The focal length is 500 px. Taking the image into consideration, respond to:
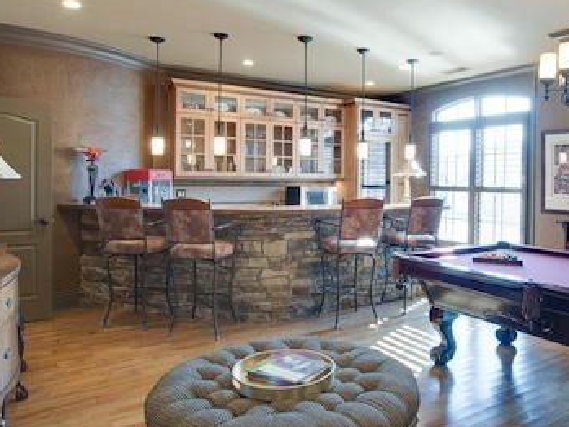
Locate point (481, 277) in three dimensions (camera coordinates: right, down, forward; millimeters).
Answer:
(1141, 373, 2750)

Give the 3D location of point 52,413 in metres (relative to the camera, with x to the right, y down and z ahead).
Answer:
(-1.26, 1.11, 3.13)

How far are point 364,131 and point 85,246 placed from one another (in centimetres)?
397

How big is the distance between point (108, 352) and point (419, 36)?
12.8 feet

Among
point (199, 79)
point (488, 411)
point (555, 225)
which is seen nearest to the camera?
point (488, 411)

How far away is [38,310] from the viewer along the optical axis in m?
5.11

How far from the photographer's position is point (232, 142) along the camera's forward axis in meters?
6.76

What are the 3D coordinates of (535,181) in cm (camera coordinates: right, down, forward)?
(318, -40, 587)

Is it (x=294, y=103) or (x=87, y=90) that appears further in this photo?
(x=294, y=103)

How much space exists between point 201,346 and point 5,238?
225cm

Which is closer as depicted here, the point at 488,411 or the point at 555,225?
the point at 488,411

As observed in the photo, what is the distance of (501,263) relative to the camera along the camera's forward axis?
3.13 metres

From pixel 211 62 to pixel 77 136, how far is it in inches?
68.2

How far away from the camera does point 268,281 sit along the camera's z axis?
4.73 meters

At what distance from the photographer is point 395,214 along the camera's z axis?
209 inches

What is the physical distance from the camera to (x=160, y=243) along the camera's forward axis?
4.61 m

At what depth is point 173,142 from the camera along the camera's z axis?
6391 mm

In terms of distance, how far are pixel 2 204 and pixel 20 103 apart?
0.94m

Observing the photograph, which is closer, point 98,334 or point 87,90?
point 98,334

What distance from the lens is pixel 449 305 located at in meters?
3.19

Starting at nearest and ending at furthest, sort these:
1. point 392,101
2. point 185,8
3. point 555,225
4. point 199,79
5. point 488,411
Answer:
point 488,411 → point 185,8 → point 555,225 → point 199,79 → point 392,101

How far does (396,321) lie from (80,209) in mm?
3381

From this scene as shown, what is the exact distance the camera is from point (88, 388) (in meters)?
3.44
